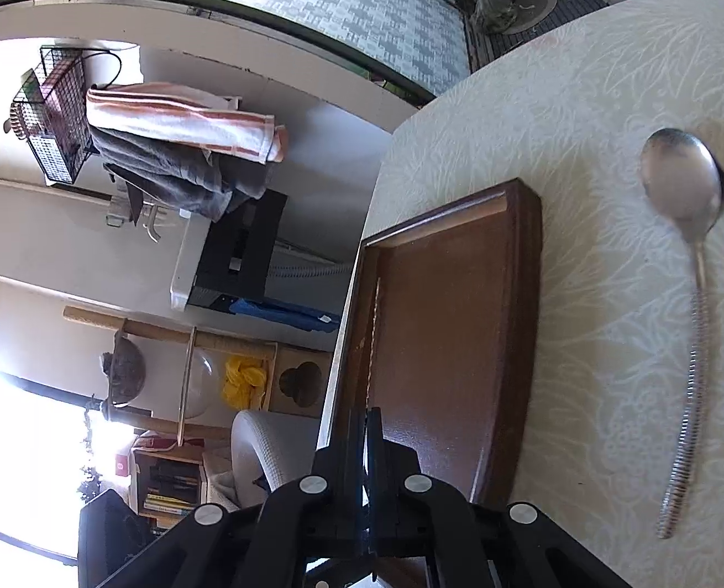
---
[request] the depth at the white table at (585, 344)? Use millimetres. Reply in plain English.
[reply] I'd estimate 151 millimetres.
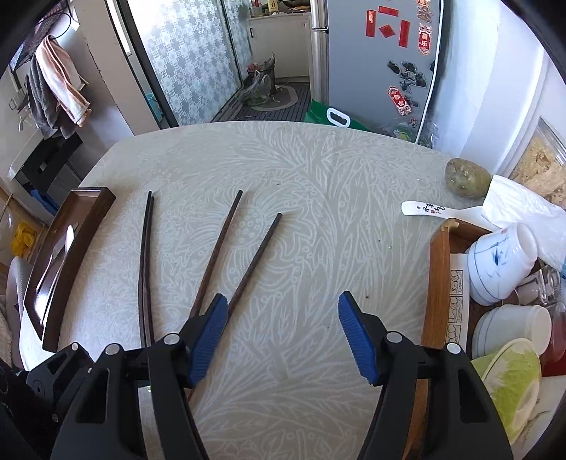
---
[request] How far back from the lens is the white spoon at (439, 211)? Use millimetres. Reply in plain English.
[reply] Looks like 186 millimetres.
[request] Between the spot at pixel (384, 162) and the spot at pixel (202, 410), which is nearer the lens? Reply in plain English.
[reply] The spot at pixel (202, 410) is closest.
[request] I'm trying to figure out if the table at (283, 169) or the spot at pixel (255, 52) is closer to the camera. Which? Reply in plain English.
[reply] The closer one is the table at (283, 169).
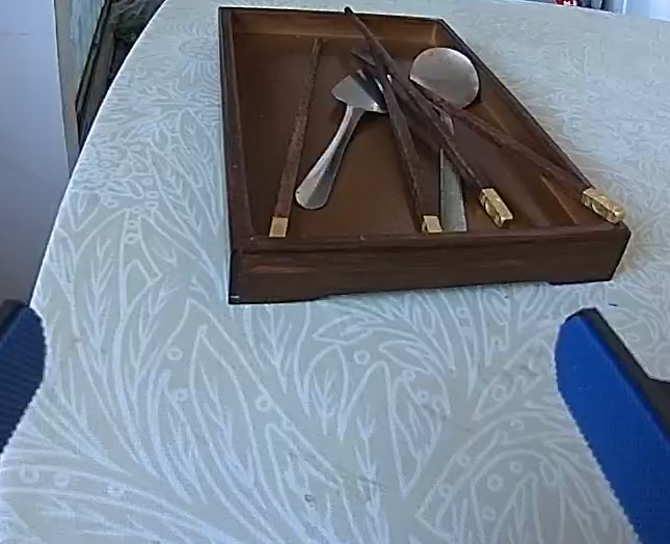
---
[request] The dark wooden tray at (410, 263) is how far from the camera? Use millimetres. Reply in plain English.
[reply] 260 millimetres, roughly.
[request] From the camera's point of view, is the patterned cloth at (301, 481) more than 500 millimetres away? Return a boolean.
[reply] False
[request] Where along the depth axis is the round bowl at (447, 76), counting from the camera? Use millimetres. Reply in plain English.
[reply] 403 millimetres or so.
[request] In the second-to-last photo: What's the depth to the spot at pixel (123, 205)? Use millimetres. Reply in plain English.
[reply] Roughly 266 millimetres from the viewpoint.
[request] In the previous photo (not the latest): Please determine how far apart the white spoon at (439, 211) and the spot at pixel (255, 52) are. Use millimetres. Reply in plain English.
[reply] The distance is about 2098 millimetres.
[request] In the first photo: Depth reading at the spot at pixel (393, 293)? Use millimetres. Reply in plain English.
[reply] Looks like 300 millimetres.
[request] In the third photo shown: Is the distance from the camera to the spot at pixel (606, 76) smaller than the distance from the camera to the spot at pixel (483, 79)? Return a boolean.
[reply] False
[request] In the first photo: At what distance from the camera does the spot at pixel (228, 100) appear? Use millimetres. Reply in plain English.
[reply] Somewhere near 533 millimetres.
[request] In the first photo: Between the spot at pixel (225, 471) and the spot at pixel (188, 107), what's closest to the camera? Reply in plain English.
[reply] The spot at pixel (188, 107) is closer to the camera.
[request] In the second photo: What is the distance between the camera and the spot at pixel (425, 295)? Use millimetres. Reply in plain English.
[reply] It's 157 millimetres away.
